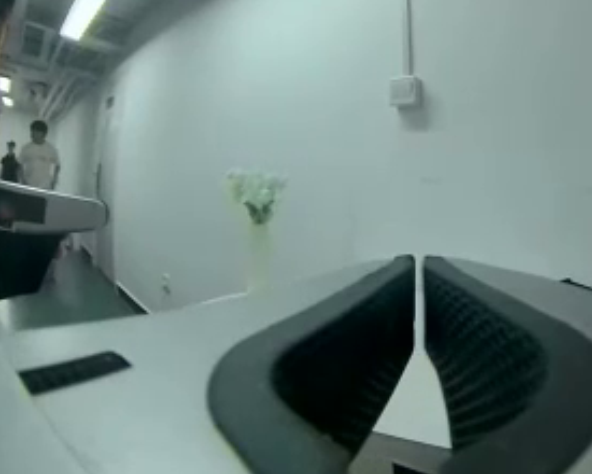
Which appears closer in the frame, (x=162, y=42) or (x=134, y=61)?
(x=162, y=42)

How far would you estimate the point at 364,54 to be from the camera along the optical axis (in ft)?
3.140

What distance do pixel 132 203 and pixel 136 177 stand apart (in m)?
0.233

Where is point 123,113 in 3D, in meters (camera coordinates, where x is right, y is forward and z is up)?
(-1.810, 3.226, 1.096)

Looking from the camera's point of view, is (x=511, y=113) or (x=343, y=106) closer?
(x=511, y=113)

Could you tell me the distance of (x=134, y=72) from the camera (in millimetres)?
3051

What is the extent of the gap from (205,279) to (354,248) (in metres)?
1.064

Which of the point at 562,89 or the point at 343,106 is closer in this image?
the point at 562,89

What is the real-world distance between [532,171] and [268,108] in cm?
109.4

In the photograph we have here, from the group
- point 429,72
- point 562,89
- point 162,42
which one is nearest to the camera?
point 562,89

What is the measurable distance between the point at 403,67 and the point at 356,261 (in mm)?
640

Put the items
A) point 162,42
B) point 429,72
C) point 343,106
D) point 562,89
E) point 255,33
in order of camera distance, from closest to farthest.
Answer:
point 562,89
point 429,72
point 343,106
point 255,33
point 162,42

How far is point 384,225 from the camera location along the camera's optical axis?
3.240 feet

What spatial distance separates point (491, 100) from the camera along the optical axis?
67.2cm

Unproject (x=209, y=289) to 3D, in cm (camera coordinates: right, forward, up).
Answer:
(-44.9, 187.6, -28.1)

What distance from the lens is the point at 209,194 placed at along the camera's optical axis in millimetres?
1791

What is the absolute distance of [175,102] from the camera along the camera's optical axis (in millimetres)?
2155

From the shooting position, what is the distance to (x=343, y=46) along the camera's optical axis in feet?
3.360

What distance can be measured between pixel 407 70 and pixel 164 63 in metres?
2.213

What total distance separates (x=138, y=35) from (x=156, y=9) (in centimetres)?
46.7

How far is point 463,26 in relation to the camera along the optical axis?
68.2 cm

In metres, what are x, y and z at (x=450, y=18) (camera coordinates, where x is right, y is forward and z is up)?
(0.417, 0.706, 0.609)

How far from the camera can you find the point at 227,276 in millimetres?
1724
